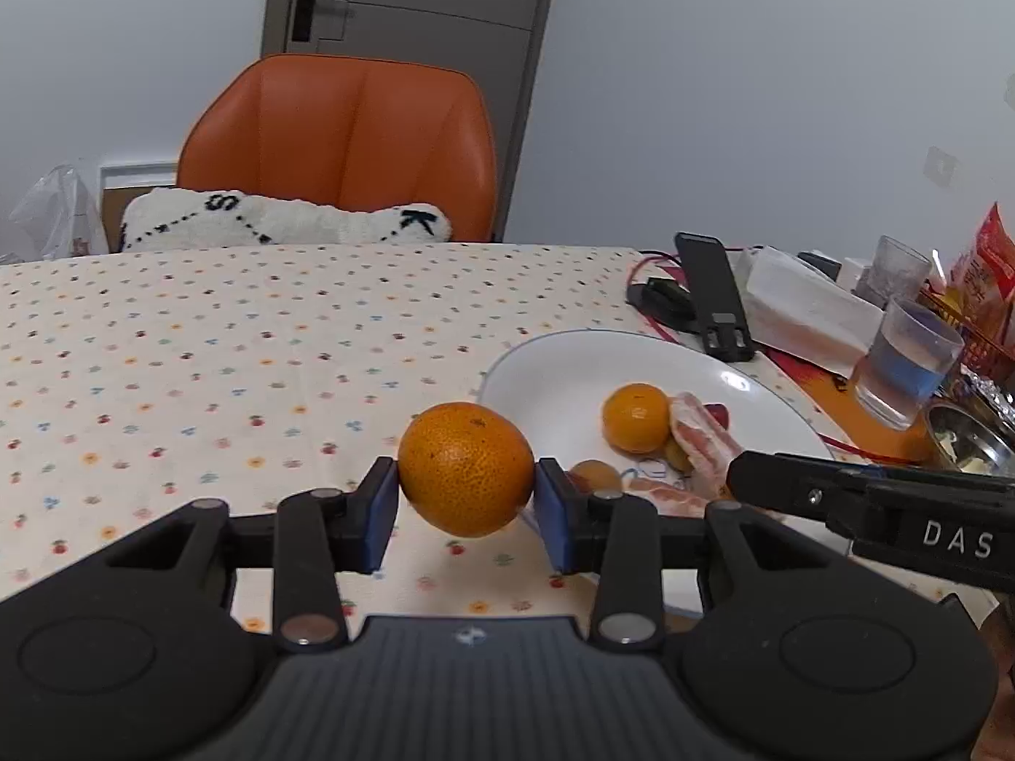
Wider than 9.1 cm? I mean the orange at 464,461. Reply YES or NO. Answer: NO
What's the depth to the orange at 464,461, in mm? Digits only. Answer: 140
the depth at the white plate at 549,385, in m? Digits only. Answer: 0.299
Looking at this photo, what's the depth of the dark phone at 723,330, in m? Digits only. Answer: 0.416
